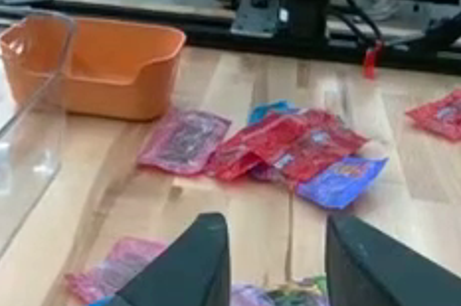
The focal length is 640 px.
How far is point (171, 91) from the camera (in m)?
0.569
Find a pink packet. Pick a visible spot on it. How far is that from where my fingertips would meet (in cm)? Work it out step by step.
Where the fingertips would meet: pixel (280, 240), depth ≈ 11.0 cm
Pink packet: pixel (186, 135), depth ≈ 52.8 cm
Ahead = object depth − fingertip depth = 52.8 − 11.0 = 41.8 cm
Right of the fingertips ≈ -3.8 cm
Down from the fingertips ≈ -1.3 cm
Straight-line distance = √(ahead² + right² + down²) = √(41.8² + (-3.8)² + (-1.3)²) = 42.0 cm
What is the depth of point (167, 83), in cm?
55.1
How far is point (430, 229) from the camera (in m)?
0.435
